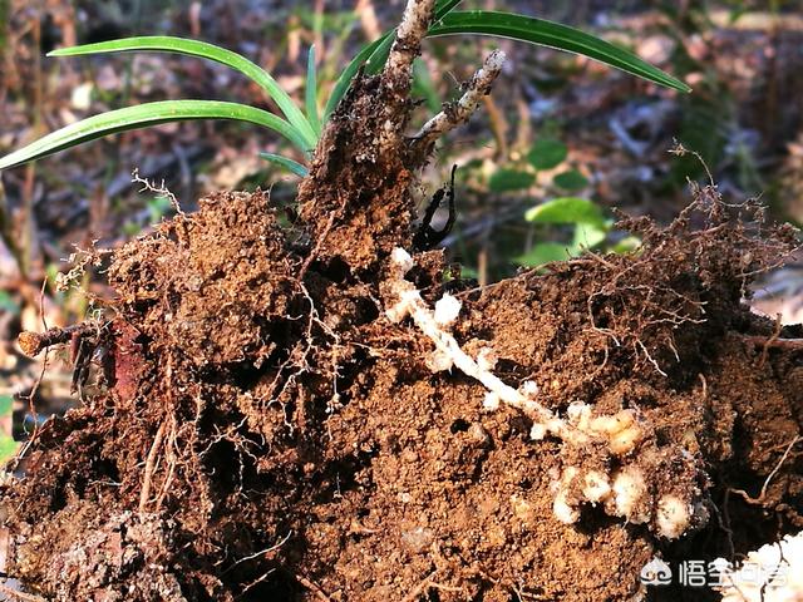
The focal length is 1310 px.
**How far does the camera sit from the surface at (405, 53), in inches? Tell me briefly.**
It's about 10.5 inches away.

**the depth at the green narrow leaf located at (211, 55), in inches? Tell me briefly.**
11.6 inches or so.

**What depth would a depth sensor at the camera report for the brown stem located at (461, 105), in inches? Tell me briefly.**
Around 10.7 inches.

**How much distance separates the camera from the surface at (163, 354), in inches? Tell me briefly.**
That's 10.5 inches.

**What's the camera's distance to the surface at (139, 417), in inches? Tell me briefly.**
About 10.6 inches from the camera.

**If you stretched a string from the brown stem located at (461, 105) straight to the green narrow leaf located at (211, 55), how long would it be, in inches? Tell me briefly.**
About 2.4 inches apart.

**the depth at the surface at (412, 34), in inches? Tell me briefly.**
Depth: 10.5 inches.

